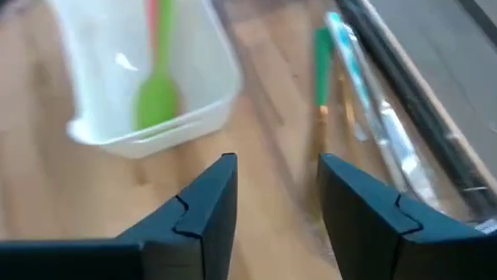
the green spatula at [157, 101] forward distance from tips along the gripper's axis = 21 centimetres.
fingertip-to-green spatula at [157, 101] lateral offset = 10 centimetres left.
